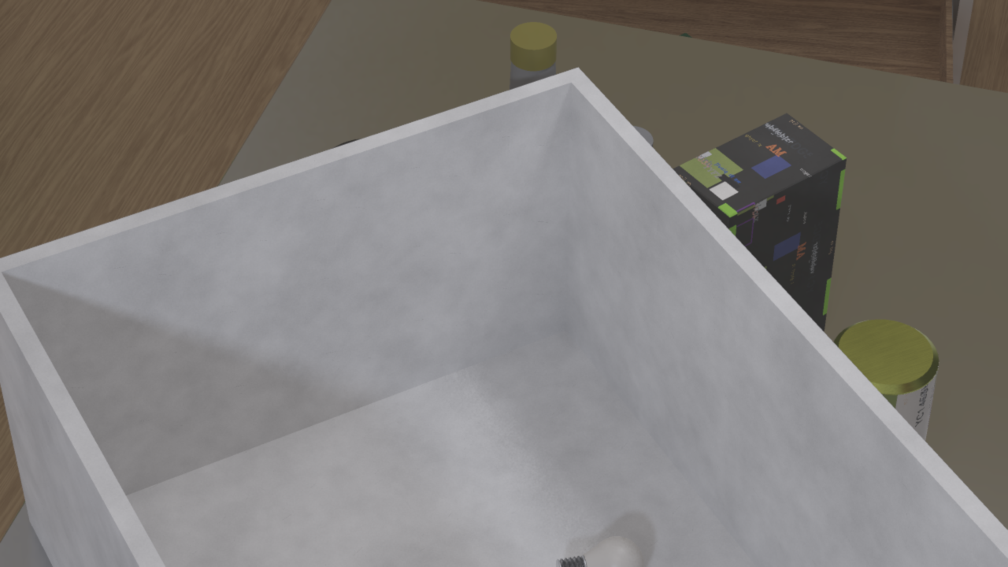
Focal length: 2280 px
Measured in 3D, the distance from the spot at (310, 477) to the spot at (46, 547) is 0.6 ft.
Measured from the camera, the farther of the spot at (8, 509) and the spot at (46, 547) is the spot at (8, 509).
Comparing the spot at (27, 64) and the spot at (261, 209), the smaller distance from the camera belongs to the spot at (261, 209).
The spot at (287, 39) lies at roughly 10.7 ft from the camera.
